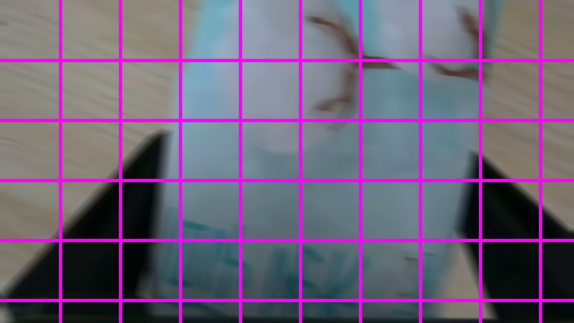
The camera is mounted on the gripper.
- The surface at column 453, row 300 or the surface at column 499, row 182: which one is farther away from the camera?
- the surface at column 453, row 300
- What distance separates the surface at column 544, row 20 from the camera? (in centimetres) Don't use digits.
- fifteen centimetres
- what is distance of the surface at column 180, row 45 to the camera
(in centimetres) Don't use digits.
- fourteen centimetres
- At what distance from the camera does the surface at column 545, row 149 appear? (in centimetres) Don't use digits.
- fourteen centimetres
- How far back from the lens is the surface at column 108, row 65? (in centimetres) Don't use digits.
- fourteen centimetres
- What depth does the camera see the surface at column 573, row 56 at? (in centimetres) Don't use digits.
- fourteen centimetres
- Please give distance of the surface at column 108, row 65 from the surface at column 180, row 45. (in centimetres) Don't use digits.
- three centimetres
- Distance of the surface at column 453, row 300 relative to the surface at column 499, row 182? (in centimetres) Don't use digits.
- eight centimetres
